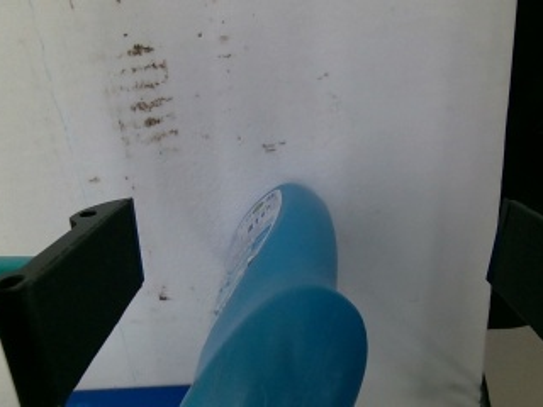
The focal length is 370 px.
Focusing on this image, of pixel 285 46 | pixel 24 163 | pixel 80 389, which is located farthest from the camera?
pixel 80 389

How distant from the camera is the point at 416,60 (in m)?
0.237

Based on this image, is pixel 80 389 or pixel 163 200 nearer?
pixel 163 200

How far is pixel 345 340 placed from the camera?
12.2cm

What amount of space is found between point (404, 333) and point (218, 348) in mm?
228

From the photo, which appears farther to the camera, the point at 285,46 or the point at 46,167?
the point at 46,167

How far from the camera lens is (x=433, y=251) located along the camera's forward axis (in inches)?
10.91

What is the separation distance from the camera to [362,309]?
0.962ft

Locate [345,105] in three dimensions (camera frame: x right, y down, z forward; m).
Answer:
(0.050, -0.065, 0.245)

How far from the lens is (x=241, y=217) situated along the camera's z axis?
27.0 cm

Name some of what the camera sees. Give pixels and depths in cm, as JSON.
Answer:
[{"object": "blue bottle", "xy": [282, 323], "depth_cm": 11.8}]

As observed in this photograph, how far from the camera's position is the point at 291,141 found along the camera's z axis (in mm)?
253

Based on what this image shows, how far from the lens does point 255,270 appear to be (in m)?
0.146

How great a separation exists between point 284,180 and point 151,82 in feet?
0.359

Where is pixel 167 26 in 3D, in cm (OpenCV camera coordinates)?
(-6.6, -11.2, 23.4)

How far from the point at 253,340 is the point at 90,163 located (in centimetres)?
20.0

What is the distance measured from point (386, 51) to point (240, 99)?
10.0 cm

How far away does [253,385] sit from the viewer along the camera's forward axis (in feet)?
0.371
